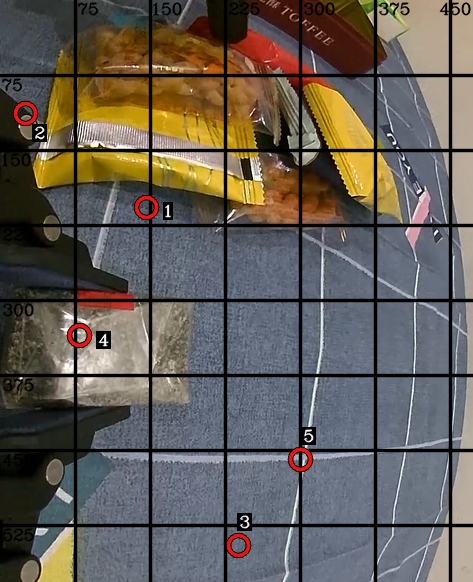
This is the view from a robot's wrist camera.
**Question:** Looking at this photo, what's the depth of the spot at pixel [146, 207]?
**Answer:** The depth is 142mm.

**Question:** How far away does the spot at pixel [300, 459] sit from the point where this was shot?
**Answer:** It's 167mm away.

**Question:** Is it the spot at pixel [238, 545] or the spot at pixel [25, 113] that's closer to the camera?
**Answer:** Looks like the spot at pixel [25, 113].

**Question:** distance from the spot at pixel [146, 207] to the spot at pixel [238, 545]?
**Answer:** Somewhere around 165mm.

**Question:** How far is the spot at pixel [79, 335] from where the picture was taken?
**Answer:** 92mm or so.

